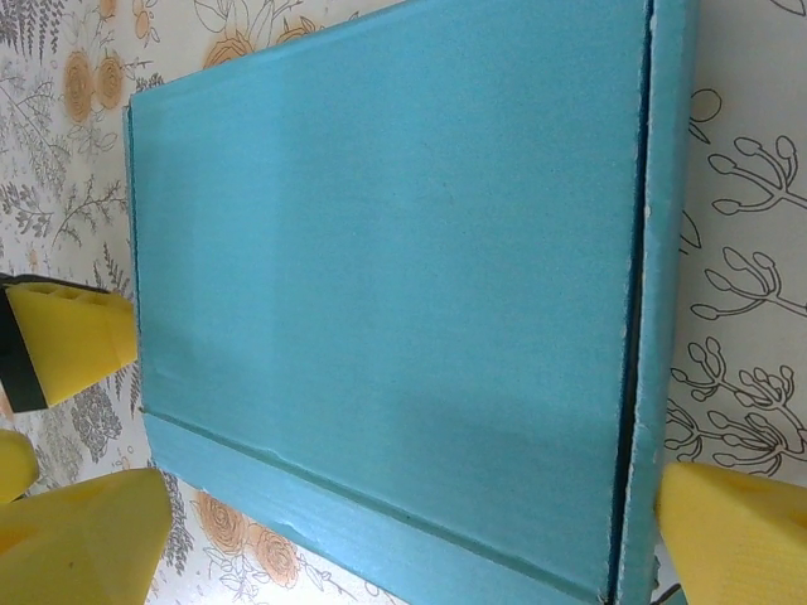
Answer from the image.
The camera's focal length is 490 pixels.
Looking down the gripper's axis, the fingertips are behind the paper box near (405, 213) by 48 millimeters.
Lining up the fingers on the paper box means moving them 1 millimeter left and 41 millimeters up.
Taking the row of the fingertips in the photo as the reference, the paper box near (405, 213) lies above it.
